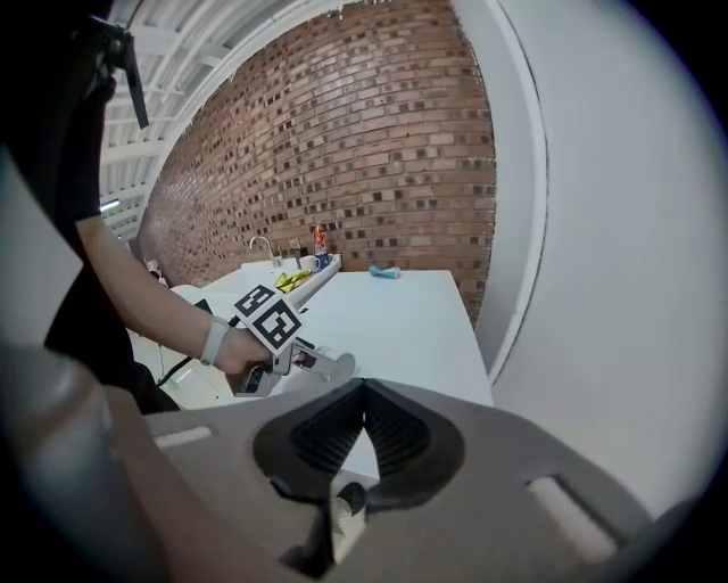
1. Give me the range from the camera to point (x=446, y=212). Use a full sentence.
The distance from the camera to point (x=446, y=212) is 74.7 cm.
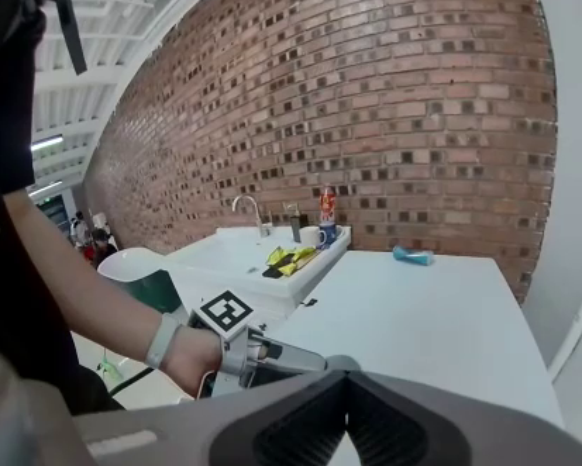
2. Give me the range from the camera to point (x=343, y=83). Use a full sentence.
The distance from the camera to point (x=343, y=83) is 80.4 cm.
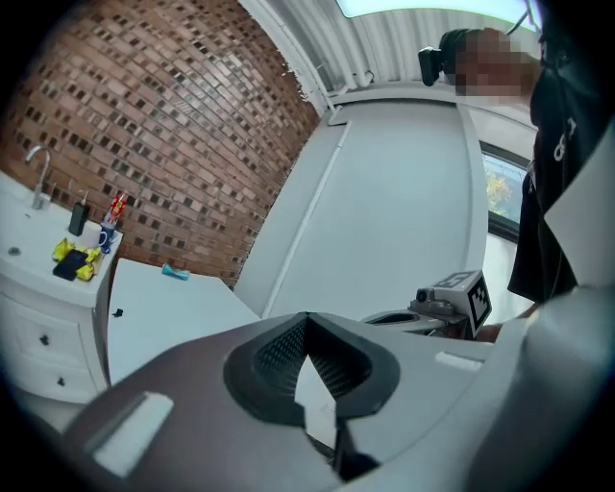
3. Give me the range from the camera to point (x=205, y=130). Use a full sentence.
The distance from the camera to point (x=205, y=130) is 59.1 cm.
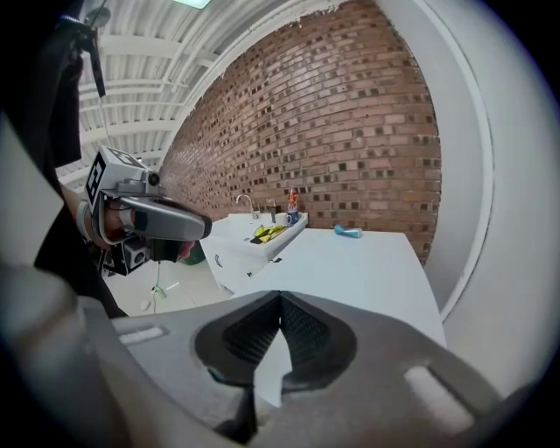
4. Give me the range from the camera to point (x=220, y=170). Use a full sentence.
The distance from the camera to point (x=220, y=170) is 138.0 cm.
